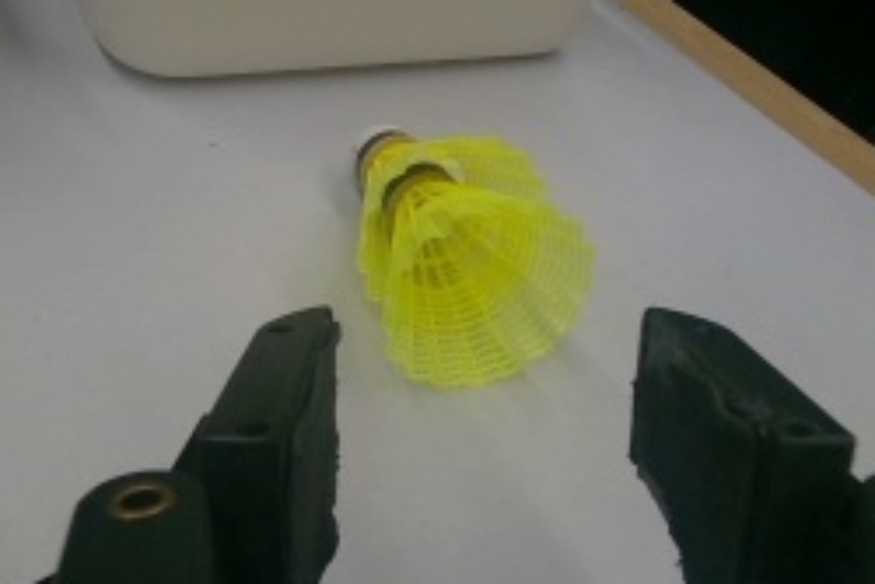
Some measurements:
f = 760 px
Input: What's the actual width across the shuttlecock near (470, 257) in centimetres? A rough figure will do. Answer in JSON.
Output: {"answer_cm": 7}
Input: Work out how far the shuttlecock near (470, 257) is from the camera's viewpoint. Answer in centimetres. A rough figure will do. Answer in JSON.
Output: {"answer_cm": 25}
